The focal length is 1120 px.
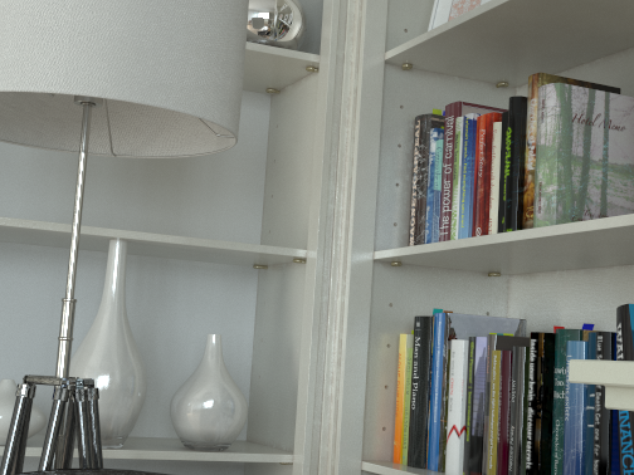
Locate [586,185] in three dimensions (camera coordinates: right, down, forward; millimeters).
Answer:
(449, -87, 1851)

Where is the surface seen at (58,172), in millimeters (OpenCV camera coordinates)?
(-556, -140, 2403)

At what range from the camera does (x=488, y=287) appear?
2339mm

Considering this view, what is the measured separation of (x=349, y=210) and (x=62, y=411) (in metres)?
0.91

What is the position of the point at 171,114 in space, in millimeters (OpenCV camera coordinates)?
(-230, -194, 1763)

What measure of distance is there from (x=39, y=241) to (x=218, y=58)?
96 centimetres

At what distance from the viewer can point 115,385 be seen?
6.76 feet

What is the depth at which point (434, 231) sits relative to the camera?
2172 mm

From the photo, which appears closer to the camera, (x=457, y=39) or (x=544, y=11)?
(x=544, y=11)

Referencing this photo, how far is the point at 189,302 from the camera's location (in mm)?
2500

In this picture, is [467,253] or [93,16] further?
[467,253]

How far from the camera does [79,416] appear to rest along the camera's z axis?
1.48 m

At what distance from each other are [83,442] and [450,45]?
1.07m

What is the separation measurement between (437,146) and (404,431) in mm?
560

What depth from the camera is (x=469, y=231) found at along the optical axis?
2.05 meters

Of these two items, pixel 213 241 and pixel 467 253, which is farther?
pixel 213 241

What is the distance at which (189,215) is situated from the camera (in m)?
2.51

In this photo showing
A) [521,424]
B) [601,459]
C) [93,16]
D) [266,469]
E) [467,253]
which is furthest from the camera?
[266,469]

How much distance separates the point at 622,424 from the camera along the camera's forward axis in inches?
61.1

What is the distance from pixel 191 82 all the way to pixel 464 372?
827 mm

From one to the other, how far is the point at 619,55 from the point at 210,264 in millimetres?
1004

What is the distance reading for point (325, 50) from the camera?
2284 mm

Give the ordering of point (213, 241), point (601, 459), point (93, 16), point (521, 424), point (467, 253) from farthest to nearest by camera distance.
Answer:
point (213, 241)
point (467, 253)
point (521, 424)
point (601, 459)
point (93, 16)
